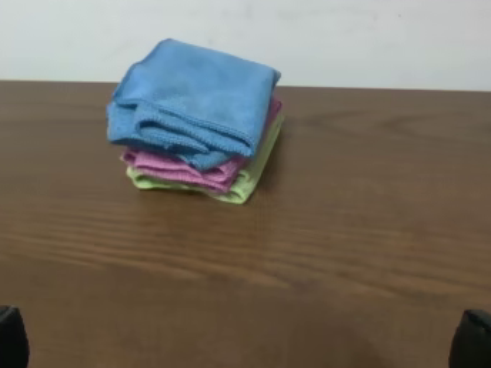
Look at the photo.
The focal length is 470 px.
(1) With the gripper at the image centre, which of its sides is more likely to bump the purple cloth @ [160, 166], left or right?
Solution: left
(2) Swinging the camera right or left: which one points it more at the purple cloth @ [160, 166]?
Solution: left
